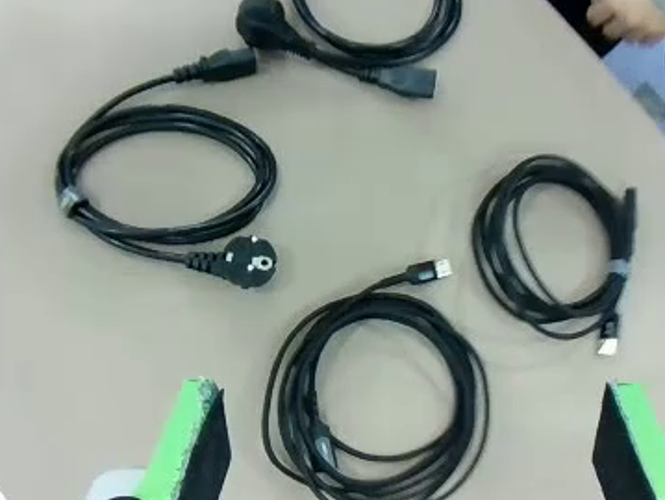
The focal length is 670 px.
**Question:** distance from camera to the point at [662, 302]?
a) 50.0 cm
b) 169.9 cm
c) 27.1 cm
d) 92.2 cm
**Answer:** a) 50.0 cm

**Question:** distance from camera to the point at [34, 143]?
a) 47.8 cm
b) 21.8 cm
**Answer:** a) 47.8 cm

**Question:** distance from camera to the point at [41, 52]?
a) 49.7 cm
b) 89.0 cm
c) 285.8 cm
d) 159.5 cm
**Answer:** a) 49.7 cm

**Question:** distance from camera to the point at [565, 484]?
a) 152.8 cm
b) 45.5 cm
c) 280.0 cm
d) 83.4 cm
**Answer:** b) 45.5 cm

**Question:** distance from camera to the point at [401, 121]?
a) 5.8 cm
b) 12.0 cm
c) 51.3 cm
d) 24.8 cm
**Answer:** c) 51.3 cm

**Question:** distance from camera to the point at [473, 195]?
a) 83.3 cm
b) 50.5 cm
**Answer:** b) 50.5 cm

